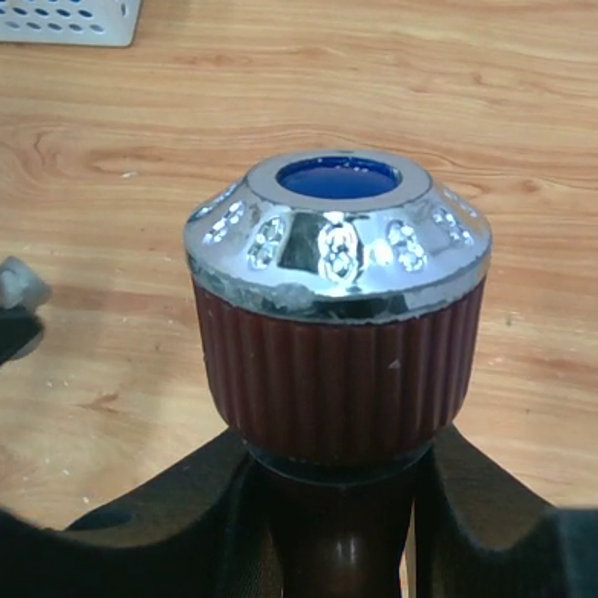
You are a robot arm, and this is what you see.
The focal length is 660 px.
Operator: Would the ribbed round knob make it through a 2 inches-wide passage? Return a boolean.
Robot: true
